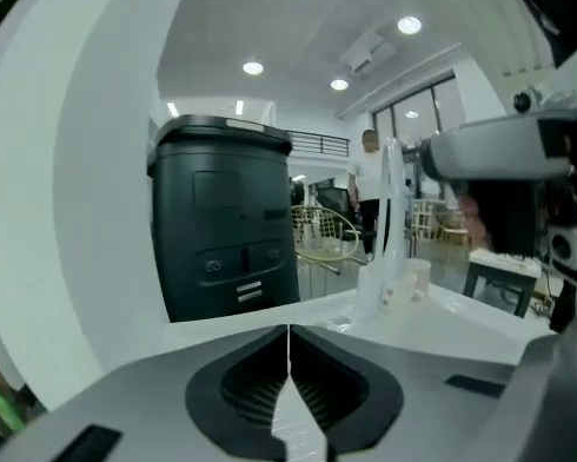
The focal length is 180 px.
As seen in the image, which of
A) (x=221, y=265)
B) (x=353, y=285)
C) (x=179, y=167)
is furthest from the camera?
(x=353, y=285)

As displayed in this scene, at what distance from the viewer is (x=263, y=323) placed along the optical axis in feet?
1.100

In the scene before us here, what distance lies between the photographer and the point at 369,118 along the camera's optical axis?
5.528 metres

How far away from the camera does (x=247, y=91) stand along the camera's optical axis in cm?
466.5

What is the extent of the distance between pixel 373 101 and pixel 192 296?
7.150m

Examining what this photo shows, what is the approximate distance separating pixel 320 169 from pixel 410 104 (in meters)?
3.699

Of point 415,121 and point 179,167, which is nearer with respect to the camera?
point 179,167

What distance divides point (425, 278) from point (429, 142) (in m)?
0.469

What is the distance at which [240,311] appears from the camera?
2.003 ft

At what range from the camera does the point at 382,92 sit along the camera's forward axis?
14.712ft

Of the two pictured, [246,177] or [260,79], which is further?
[260,79]

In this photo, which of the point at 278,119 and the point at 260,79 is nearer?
the point at 260,79

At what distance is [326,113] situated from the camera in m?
5.996

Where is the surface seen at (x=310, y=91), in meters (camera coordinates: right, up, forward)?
(0.707, 4.576, 4.993)

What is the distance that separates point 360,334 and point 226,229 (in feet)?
1.608

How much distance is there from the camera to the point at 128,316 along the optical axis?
0.605ft

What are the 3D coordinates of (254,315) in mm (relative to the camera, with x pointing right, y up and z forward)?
(-71, -178, 349)

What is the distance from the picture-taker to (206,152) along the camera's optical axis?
0.516 meters

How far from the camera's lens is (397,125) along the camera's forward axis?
4.864m

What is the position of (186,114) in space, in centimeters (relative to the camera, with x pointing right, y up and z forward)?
(-29.1, 33.8, 42.3)

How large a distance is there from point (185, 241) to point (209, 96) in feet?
20.171

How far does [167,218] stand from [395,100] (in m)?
6.974

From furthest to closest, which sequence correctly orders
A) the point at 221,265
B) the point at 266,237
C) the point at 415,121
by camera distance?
the point at 415,121, the point at 266,237, the point at 221,265
